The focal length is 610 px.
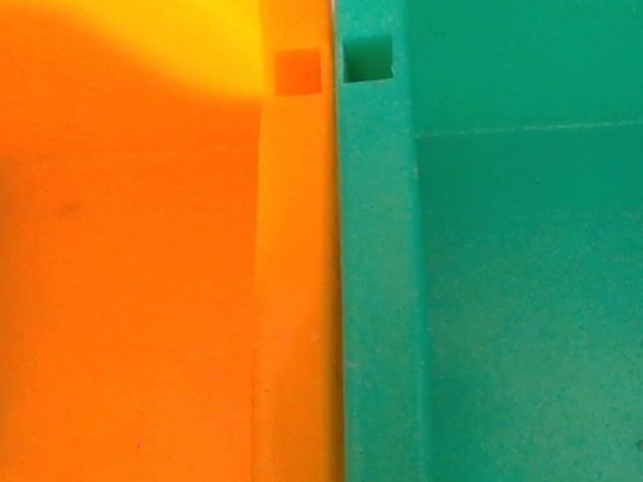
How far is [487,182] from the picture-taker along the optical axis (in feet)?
0.519

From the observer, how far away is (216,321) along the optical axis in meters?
0.159

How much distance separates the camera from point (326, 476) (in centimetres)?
7.0

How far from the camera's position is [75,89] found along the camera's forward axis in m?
0.150

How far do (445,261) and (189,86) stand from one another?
0.075 meters

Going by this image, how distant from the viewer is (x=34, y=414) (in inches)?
6.28

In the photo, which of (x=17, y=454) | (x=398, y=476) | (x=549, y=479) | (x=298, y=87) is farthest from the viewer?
(x=17, y=454)

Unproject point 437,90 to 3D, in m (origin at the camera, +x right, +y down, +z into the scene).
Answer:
(0.028, -0.036, 0.149)

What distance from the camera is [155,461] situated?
0.151 m

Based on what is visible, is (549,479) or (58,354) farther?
(58,354)

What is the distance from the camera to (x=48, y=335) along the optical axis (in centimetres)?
16.5

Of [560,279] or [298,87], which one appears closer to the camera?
[298,87]

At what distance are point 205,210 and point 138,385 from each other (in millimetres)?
50

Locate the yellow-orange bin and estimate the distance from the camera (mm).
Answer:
(103, 278), 167 mm

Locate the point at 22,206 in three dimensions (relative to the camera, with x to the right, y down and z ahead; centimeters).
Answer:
(-8.4, -0.9, 17.6)

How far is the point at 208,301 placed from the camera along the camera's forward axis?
160 millimetres

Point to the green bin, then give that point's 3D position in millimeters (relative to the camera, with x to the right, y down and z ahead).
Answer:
[598, 309], at (68, 17, 146)

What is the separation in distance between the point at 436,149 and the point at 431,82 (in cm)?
2.1
